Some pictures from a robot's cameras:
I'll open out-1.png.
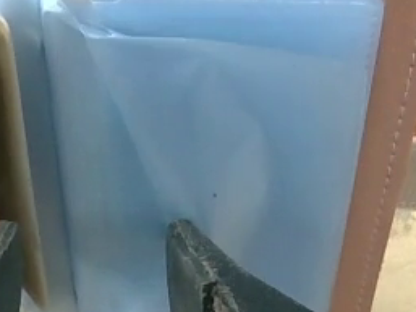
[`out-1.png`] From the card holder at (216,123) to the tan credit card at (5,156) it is 0.049 meters.
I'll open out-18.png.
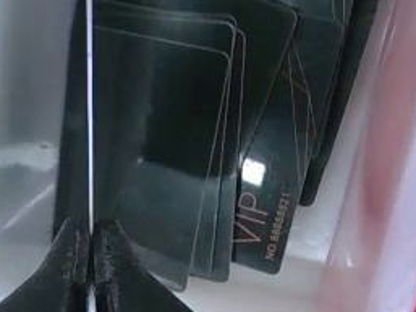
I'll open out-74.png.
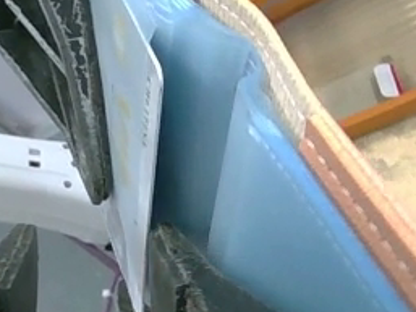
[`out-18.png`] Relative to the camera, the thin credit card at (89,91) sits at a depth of 0.205 meters.
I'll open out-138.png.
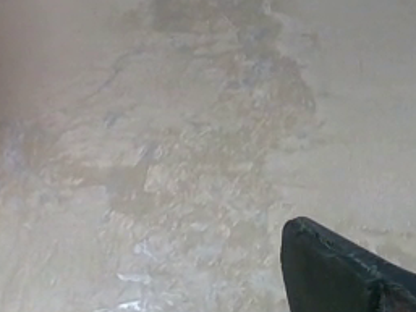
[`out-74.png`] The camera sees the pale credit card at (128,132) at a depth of 0.145 meters.
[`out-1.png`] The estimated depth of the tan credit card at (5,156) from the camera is 0.142 meters.
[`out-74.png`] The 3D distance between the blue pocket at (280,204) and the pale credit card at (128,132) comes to 0.052 meters.
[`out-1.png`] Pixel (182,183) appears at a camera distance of 0.145 meters.
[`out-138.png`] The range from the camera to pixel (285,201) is 0.315 meters.
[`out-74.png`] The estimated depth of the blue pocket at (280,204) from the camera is 0.105 meters.
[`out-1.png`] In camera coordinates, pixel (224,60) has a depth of 0.132 meters.
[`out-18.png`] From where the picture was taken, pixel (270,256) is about 0.216 meters away.
